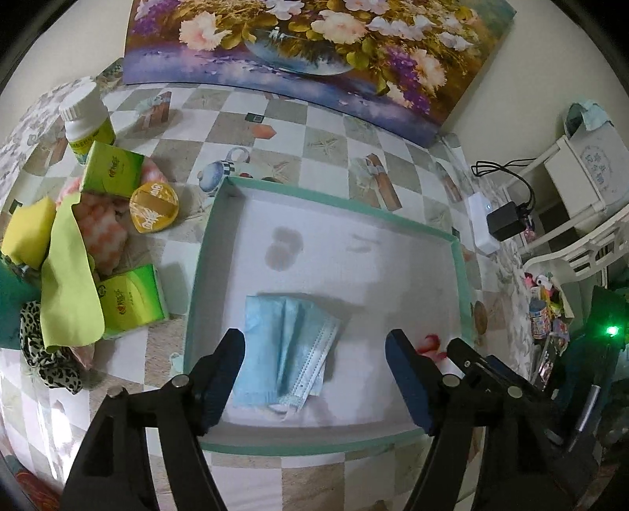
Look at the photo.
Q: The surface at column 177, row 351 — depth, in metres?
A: roughly 0.170 metres
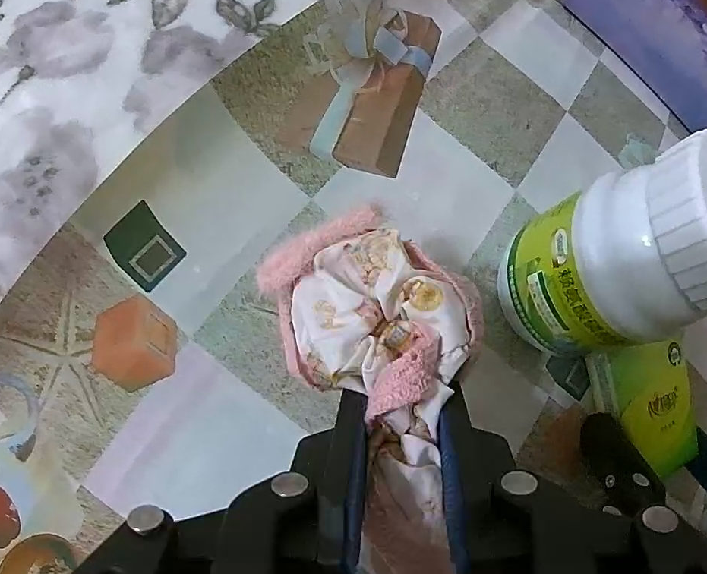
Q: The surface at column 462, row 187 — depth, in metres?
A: roughly 0.189 metres
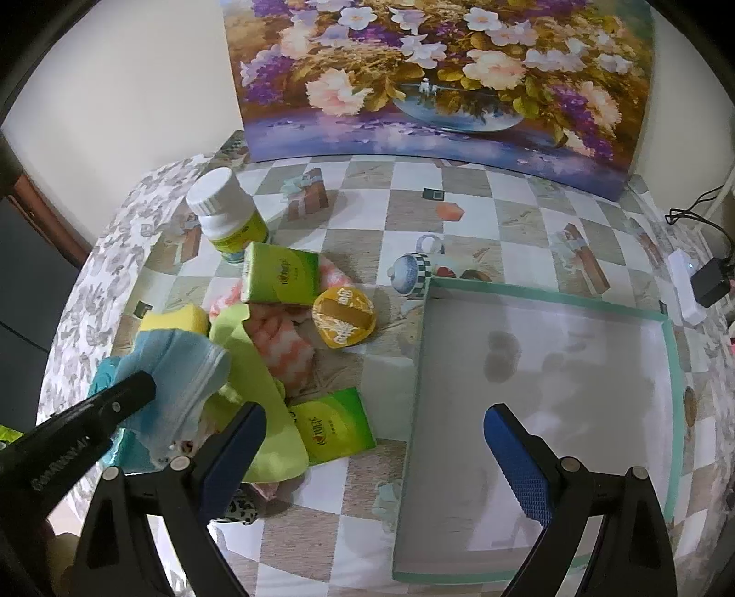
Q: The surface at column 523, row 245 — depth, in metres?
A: roughly 0.261 metres
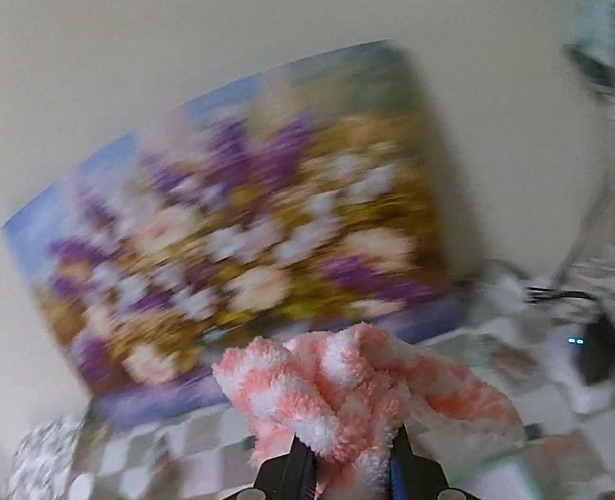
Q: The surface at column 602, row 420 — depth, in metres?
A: roughly 0.279 metres
